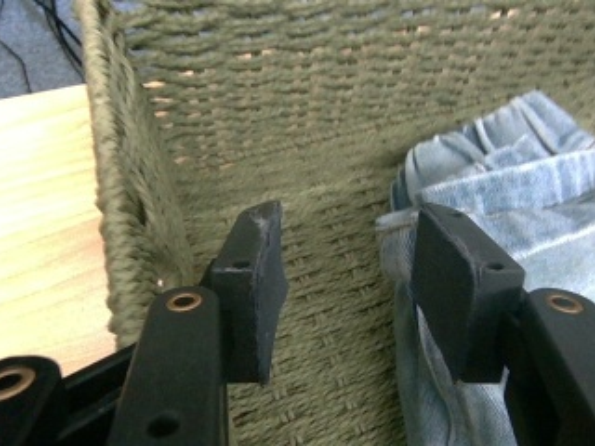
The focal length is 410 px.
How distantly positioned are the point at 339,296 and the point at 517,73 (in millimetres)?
190

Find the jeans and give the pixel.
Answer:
(571, 207)

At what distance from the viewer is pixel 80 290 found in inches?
8.29

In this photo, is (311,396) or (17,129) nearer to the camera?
(311,396)

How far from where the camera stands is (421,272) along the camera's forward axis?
101 millimetres

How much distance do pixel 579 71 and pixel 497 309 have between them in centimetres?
29.2

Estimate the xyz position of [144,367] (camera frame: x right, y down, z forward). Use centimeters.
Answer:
(-2.2, 2.1, 5.9)

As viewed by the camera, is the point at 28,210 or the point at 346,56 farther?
the point at 28,210

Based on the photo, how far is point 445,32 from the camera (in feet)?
0.680

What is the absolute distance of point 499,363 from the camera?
77 millimetres

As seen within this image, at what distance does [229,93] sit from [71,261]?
0.121m

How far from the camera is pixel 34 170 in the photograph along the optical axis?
23.8cm

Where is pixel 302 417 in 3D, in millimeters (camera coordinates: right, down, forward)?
(2, 91, 189)

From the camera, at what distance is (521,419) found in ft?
0.222

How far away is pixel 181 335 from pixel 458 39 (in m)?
0.217

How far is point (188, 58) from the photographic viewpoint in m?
0.174

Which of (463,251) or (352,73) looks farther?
(352,73)

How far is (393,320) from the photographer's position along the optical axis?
0.670 feet
